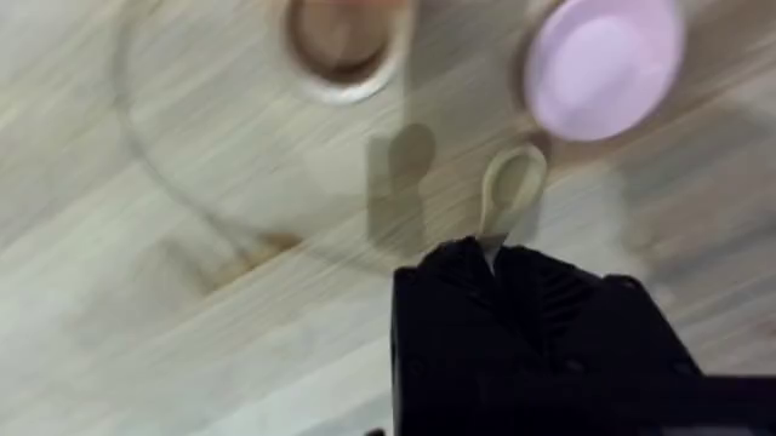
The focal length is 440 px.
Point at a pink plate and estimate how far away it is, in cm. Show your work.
Position in the image: (608, 49)
Edges: (526, 70), (677, 70)
Size in pixels = 677 − 526 = 151 px
Physical size ≈ 8.1 cm
Distance = focal length × physical size ÷ size in pixels = 440 × 8.1 ÷ 151 = 23.6 cm
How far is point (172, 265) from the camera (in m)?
0.280
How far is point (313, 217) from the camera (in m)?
0.272
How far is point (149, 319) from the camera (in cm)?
29.6
